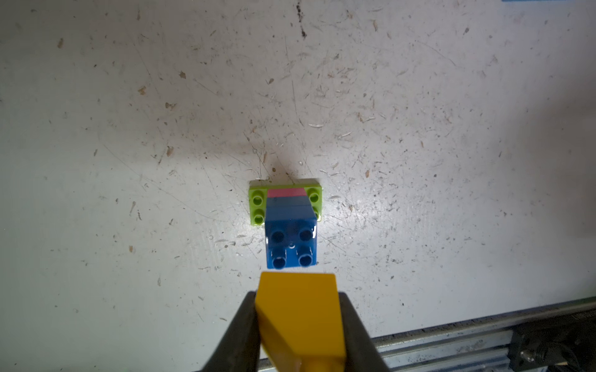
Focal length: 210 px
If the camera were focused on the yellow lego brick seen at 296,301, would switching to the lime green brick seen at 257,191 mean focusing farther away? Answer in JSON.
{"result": "yes"}

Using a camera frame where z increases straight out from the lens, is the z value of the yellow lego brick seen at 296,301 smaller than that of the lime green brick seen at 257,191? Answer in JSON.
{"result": "yes"}

